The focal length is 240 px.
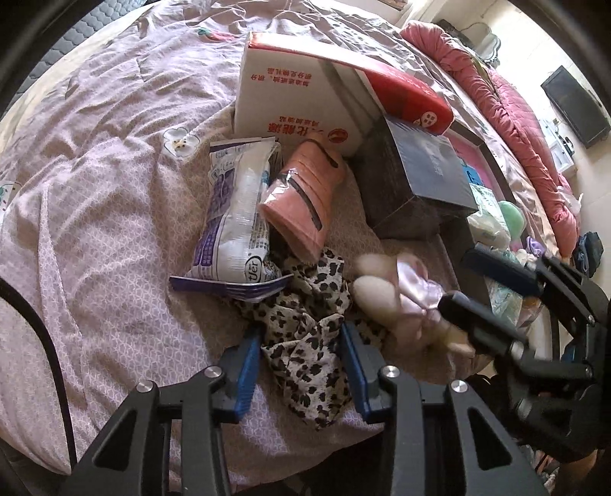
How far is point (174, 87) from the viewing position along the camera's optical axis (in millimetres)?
151

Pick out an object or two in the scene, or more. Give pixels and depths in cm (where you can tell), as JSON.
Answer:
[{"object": "bed", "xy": [96, 191]}, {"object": "pink pouch", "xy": [306, 198], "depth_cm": 11.6}, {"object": "leopard-print cloth", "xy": [306, 336], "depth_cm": 10.7}]

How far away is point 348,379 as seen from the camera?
0.090 metres

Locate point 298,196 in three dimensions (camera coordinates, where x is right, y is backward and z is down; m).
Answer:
(-0.002, -0.113, -0.035)

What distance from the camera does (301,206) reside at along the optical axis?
113 millimetres

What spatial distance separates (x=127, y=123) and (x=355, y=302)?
22.7 centimetres

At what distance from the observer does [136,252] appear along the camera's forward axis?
106mm

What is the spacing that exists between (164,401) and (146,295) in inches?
2.42

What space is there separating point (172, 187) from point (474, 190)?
27.1cm

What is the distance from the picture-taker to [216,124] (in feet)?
0.494

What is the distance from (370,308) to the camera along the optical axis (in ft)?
0.383

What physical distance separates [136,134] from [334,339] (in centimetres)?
20.5

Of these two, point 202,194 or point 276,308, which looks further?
point 202,194

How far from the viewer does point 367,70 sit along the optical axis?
0.114 meters

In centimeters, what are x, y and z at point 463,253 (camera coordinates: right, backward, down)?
(13.8, -16.8, -1.2)

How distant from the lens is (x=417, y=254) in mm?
178
